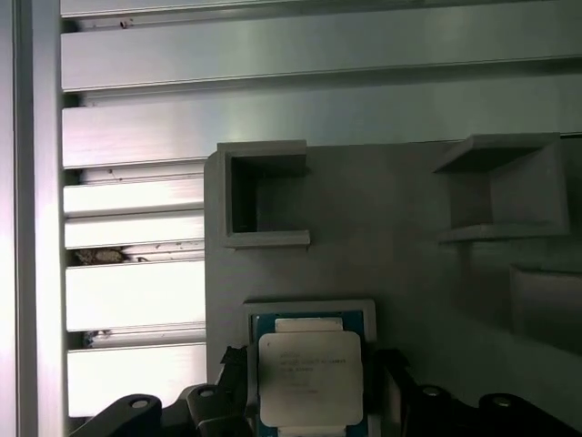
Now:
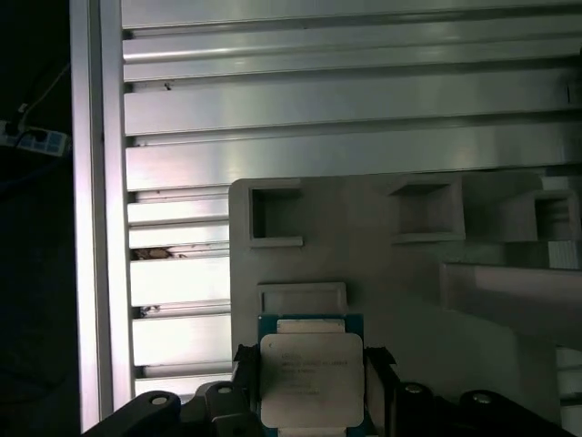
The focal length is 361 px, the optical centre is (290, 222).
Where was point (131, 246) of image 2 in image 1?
[68, 246]
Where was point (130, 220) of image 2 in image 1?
[67, 210]
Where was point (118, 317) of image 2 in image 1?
[49, 347]
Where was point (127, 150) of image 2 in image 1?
[64, 111]
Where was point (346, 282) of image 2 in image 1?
[375, 300]
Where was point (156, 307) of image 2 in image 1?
[106, 331]
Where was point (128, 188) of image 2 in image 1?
[65, 164]
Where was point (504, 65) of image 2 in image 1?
out of view
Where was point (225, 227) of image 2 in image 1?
[201, 218]
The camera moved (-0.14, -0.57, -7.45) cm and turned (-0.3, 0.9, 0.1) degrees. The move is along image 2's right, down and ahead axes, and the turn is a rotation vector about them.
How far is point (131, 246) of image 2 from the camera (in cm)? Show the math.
Match in image 1: (68, 246)
Lens distortion: small
Without the rotation = (68, 246) rotated by (0.3, -0.9, -0.1) degrees = (60, 245)
Parallax in x = 60 − 131 = -71 px
Pixels from centre = 60 − 290 = -230 px
Depth = (focal length × move right − pixels from centre × move ahead) / parallax = (361 × (-0.14) − (-230) × (-7.45)) / (-71) = (-50.54 − 1713.5) / (-71) = -1764.04 / (-71) = 24.8 cm
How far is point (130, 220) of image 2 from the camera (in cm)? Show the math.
Match in image 1: (67, 210)
Lens distortion: small
Without the rotation = (67, 210) rotated by (0.3, -0.9, -0.1) degrees = (59, 208)
Parallax in x = 59 − 130 = -71 px
Pixels from centre = 59 − 290 = -231 px
Depth = (focal length × move right − pixels from centre × move ahead) / parallax = (361 × (-0.14) − (-231) × (-7.45)) / (-71) = (-50.54 − 1720.95) / (-71) = -1771.49 / (-71) = 25.0 cm
